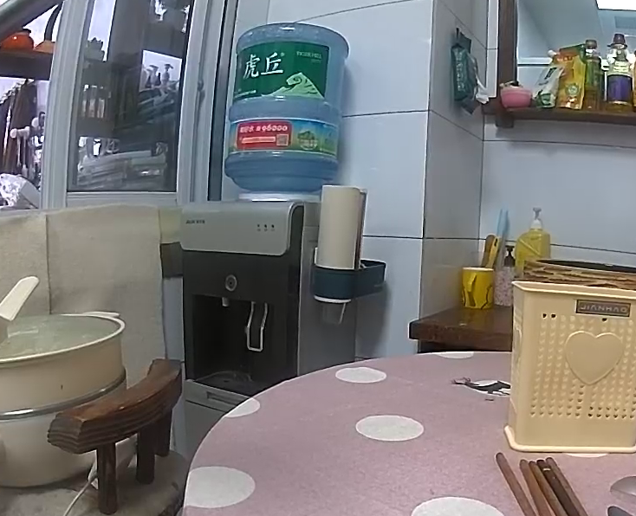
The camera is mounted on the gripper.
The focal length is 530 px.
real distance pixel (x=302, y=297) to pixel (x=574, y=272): 55.3 cm
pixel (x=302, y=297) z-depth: 109.0 cm
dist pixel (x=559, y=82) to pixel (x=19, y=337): 136.8 cm
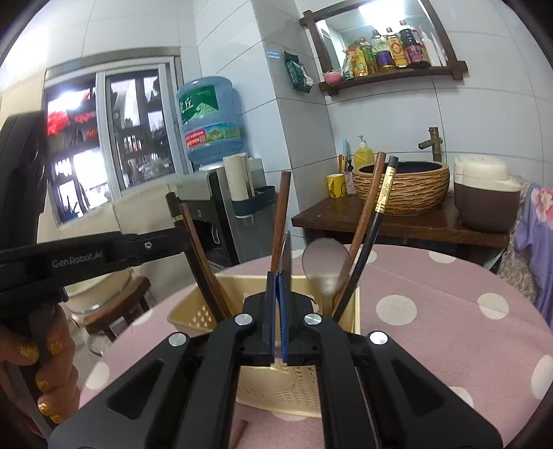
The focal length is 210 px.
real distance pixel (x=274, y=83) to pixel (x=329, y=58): 45.6 cm
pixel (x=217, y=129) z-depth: 77.3 cm
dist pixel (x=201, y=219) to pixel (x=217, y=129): 39.2 cm
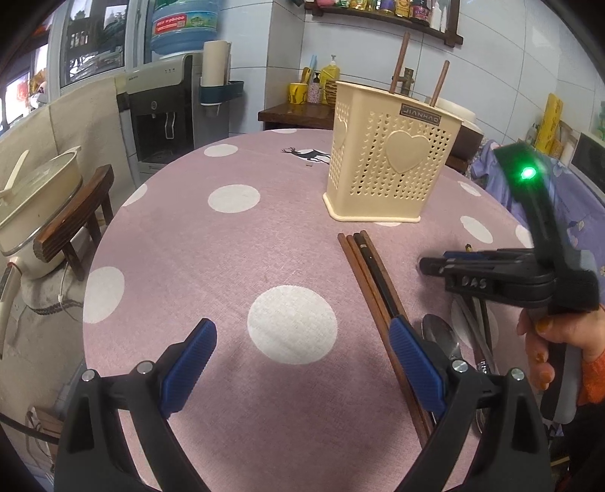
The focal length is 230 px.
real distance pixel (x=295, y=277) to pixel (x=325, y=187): 17.7 cm
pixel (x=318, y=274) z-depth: 21.0 cm
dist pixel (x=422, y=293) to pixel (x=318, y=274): 10.5 cm
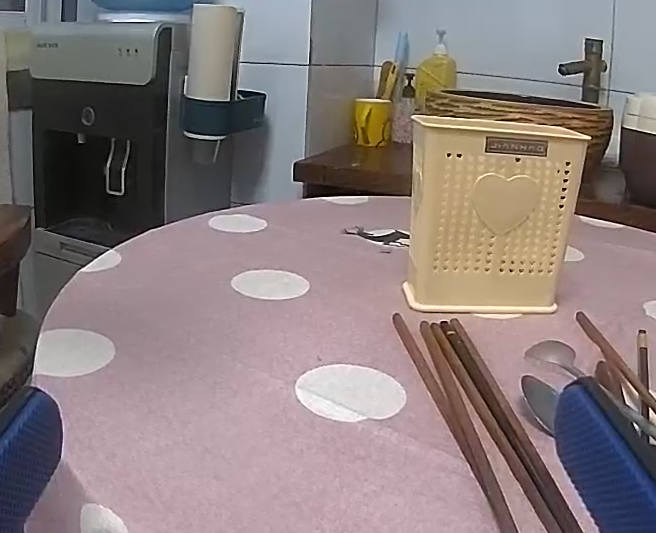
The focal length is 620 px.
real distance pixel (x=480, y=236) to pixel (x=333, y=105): 87.3 cm
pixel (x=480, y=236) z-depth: 48.6 cm
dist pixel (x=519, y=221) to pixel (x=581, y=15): 106.7 cm
